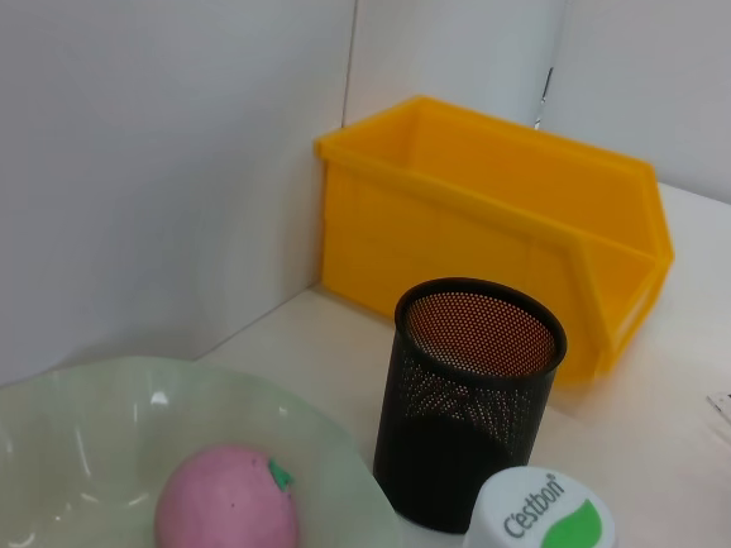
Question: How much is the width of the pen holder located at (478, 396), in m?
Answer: Approximately 0.076 meters.

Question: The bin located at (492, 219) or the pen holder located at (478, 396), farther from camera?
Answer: The farther one is the bin.

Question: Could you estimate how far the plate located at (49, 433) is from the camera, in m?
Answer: About 0.368 meters.

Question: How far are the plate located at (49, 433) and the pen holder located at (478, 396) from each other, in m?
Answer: Straight line: 0.202 meters.

